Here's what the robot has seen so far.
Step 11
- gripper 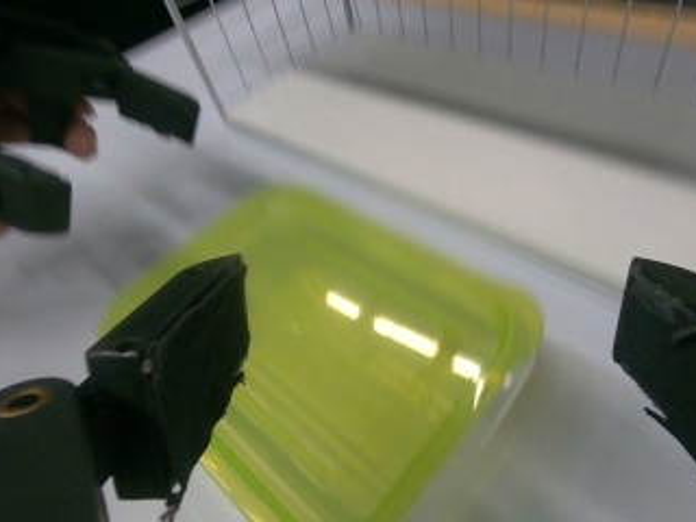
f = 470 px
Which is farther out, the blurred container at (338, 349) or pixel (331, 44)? pixel (331, 44)
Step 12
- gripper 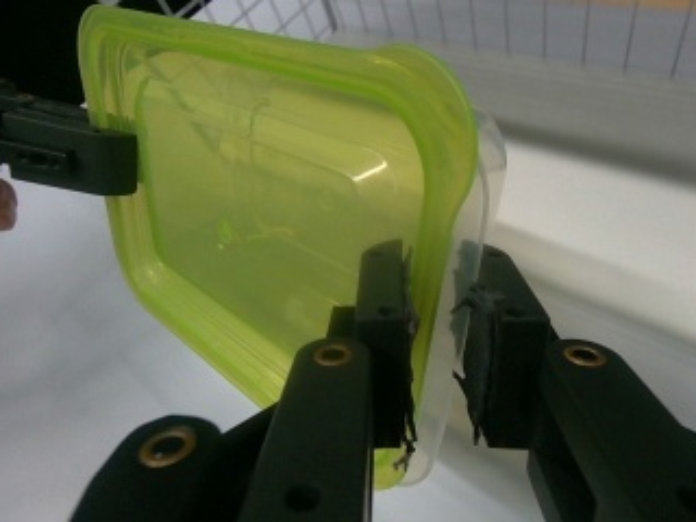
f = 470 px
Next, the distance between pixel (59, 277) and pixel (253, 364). 24.9 cm
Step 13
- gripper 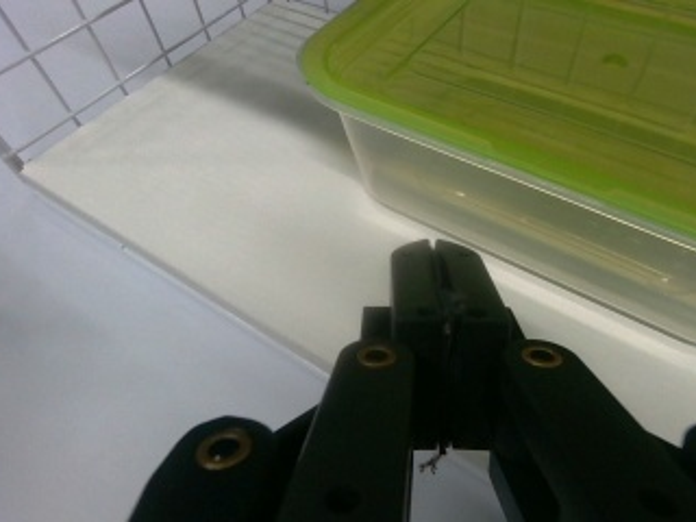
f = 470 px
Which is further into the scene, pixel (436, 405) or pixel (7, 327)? pixel (7, 327)
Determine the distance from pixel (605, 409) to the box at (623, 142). 14.8 cm
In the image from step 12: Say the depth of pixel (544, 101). 28.1 cm
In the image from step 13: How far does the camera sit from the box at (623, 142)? 17.2 cm
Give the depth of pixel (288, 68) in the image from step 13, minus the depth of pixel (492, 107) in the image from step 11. -9.3 cm
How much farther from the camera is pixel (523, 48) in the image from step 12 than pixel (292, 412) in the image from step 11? 9.7 cm
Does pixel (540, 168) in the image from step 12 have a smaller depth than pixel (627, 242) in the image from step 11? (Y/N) N
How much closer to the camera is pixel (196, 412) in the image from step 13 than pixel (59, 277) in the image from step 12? 20.9 cm
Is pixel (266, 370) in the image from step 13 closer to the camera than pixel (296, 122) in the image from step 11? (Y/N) Y
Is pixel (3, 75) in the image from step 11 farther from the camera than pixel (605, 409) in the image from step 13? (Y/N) Y
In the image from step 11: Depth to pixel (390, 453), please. 19.1 cm
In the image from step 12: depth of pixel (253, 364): 17.2 cm
